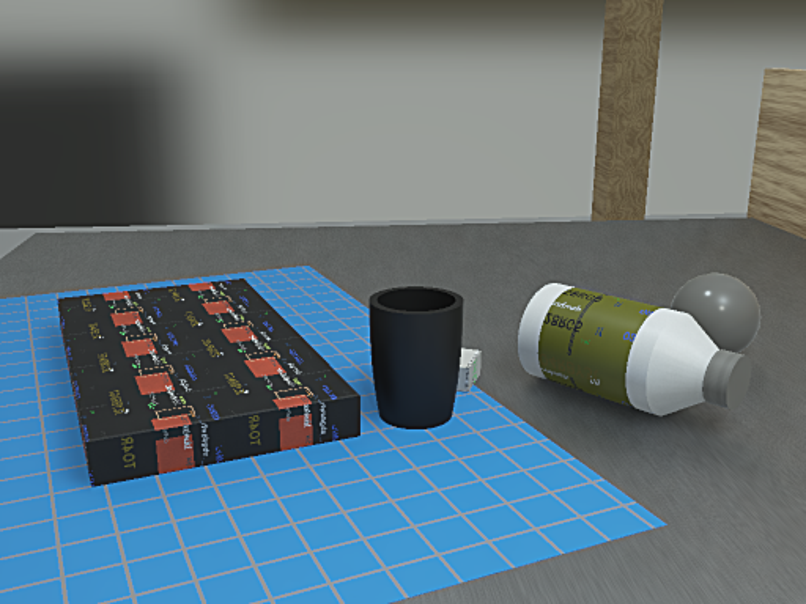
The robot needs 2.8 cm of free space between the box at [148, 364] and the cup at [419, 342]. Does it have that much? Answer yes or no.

no

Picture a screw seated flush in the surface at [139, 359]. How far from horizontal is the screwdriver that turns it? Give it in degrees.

90 deg

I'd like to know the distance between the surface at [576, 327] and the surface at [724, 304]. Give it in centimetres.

11.7 cm

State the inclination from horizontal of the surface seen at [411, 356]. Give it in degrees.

88 deg

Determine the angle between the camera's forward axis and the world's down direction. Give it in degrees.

73 deg

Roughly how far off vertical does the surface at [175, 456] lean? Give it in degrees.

0 deg

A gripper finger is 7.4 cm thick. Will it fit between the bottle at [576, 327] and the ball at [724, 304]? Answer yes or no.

no

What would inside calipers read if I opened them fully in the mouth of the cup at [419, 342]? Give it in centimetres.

4.3 cm

